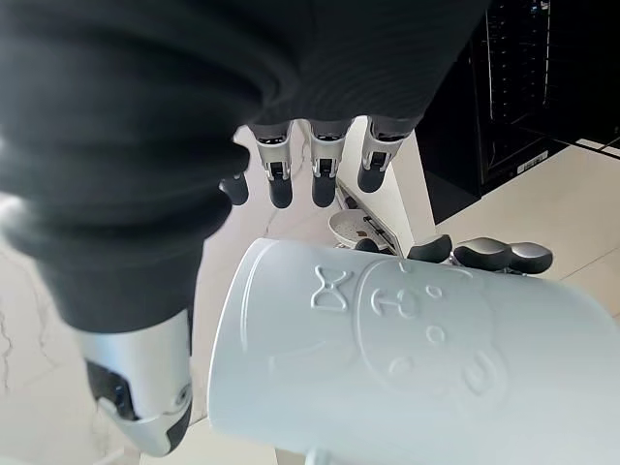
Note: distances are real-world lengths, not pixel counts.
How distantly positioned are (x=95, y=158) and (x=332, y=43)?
51 mm

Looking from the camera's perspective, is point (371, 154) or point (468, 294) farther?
point (371, 154)

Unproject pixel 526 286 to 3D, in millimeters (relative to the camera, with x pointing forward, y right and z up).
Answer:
(115, 87, -14)

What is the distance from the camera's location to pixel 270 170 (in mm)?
170

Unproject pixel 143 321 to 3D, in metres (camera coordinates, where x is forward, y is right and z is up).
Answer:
(0.069, -0.034, -0.016)

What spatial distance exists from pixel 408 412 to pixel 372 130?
0.104 meters

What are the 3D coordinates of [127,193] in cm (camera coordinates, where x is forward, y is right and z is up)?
(5.5, -3.0, 1.0)

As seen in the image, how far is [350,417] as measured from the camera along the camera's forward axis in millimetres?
93

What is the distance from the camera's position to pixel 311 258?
0.398 feet

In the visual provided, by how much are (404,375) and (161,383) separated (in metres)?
0.068

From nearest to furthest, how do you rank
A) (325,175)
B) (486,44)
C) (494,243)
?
(494,243)
(325,175)
(486,44)

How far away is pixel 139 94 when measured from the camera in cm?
4.8

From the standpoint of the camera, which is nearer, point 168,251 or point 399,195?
point 168,251

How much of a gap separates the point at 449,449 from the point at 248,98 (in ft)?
0.347

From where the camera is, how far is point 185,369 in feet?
0.264

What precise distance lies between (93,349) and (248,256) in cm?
6.5

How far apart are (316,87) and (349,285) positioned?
2.59 inches

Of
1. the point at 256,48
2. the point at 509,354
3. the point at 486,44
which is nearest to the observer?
the point at 256,48

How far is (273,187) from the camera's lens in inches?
7.66

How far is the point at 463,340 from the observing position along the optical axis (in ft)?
0.318

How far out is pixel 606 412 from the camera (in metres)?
0.088

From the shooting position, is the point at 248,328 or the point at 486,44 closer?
the point at 248,328

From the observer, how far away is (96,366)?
7.1 centimetres
